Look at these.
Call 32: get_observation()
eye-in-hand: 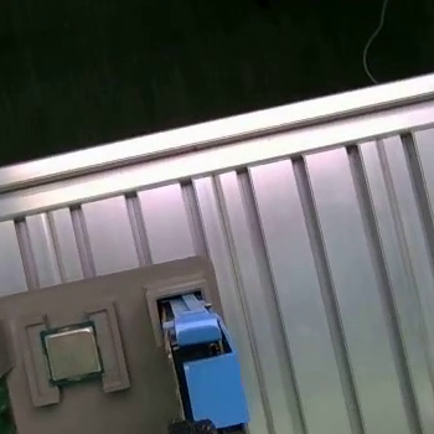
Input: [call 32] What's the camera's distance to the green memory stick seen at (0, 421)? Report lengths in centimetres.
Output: ~31.3 cm
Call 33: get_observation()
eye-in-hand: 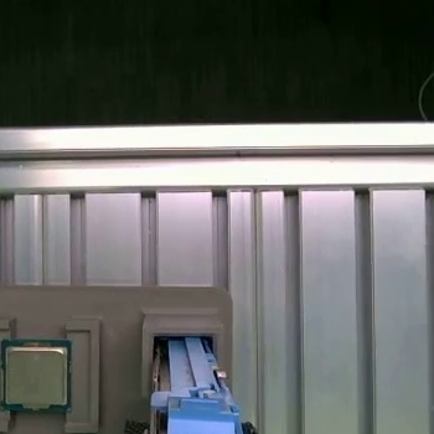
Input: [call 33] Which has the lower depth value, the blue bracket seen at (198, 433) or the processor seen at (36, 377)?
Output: the blue bracket
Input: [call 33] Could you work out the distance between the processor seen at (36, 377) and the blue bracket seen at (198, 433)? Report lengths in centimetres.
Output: ~15.6 cm
